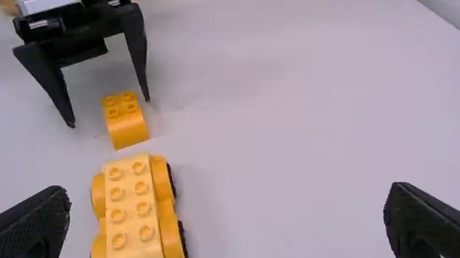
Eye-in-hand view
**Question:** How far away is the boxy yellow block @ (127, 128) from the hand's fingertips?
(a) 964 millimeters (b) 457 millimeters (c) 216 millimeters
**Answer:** c

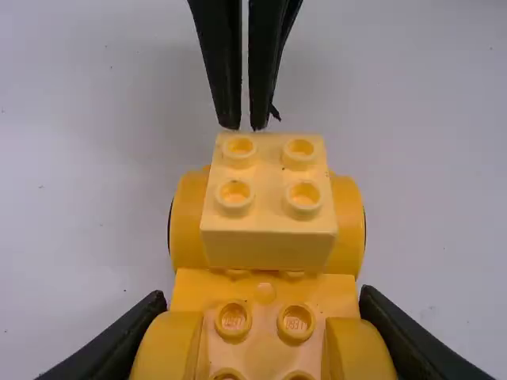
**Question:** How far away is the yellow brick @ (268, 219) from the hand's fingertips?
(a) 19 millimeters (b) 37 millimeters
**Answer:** b

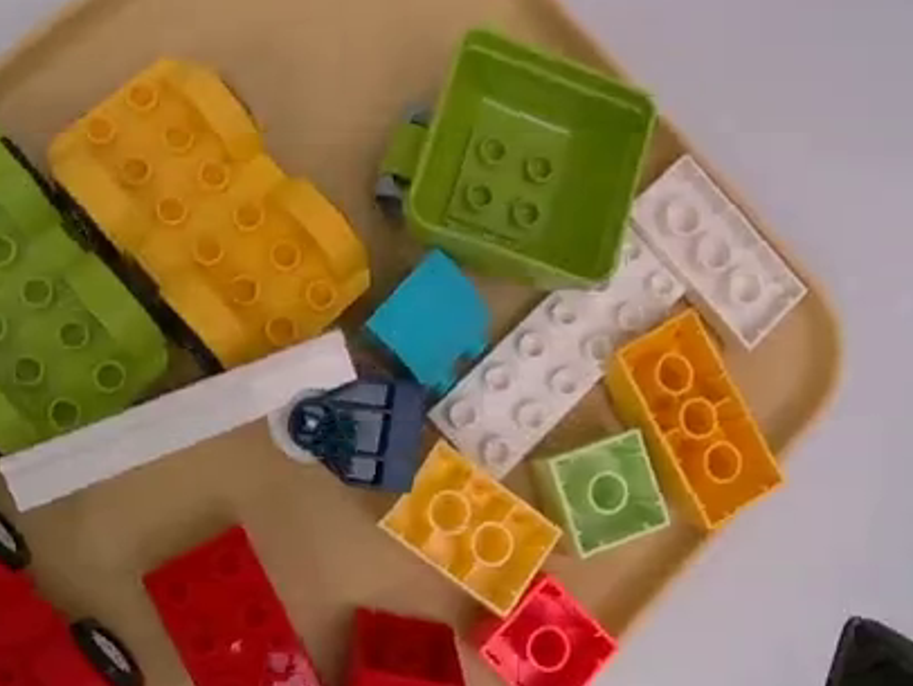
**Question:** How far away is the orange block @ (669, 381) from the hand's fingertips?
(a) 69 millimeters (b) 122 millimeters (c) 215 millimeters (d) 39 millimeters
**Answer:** c

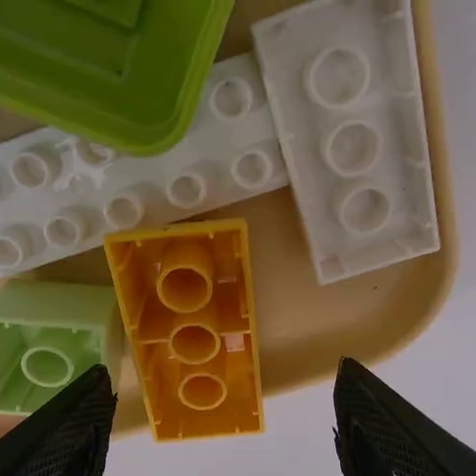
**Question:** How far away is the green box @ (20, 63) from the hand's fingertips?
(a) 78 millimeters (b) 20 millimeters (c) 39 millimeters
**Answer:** a

